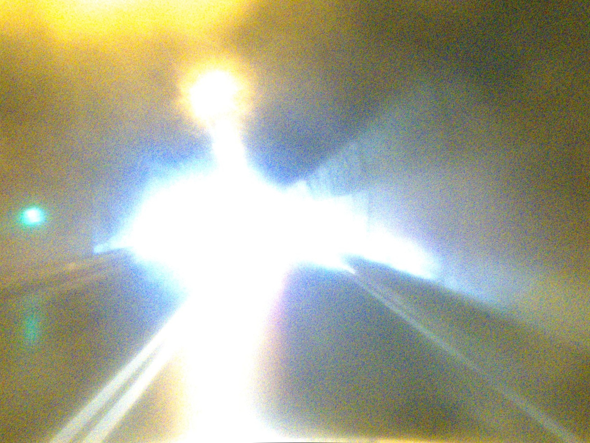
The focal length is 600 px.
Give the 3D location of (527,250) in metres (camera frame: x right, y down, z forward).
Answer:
(3.51, 0.41, 8.96)

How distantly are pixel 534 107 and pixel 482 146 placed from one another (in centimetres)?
235

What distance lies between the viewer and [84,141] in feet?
64.5

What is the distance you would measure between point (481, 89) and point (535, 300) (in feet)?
13.3

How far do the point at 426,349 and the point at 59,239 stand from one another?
13641 mm

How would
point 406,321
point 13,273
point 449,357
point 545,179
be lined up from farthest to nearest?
point 13,273
point 406,321
point 545,179
point 449,357

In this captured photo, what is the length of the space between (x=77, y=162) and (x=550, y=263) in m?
15.6

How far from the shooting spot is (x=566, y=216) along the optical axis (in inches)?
311

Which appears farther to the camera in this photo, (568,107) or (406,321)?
(406,321)

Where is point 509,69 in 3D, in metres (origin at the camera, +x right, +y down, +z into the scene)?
(3.33, -2.23, 9.18)

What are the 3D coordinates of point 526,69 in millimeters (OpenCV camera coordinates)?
(3358, -2095, 8588)

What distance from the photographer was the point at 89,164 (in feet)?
70.1

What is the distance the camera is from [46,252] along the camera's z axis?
1659 centimetres

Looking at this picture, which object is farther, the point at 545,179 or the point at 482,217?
the point at 482,217

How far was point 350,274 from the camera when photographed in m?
16.9

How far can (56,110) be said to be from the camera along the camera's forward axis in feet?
55.0

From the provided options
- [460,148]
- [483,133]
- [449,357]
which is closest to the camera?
[449,357]

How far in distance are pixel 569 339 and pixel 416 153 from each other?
9.07m

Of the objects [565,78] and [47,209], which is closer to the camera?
[565,78]

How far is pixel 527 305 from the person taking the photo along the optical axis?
28.5 feet

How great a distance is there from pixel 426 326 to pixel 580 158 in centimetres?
309

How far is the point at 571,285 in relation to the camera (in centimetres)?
746

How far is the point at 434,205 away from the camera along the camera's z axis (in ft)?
47.0
